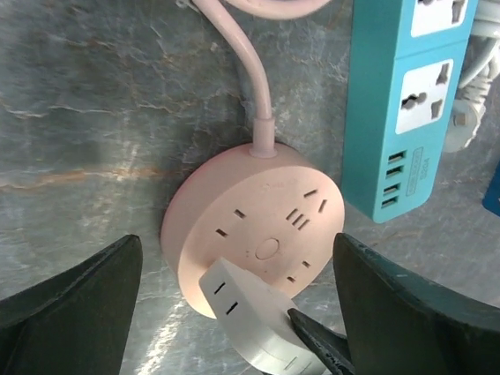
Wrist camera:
**Question:** After swapping the positions of the teal power strip and the white plug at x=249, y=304 in an editor, which side of the teal power strip is the white plug on, right or left?
Options: left | right
**Answer:** right

**Question:** With x increasing to the right across the image, is the x-coordinate of the white plug greater than that of the teal power strip?
Options: yes | no
**Answer:** no

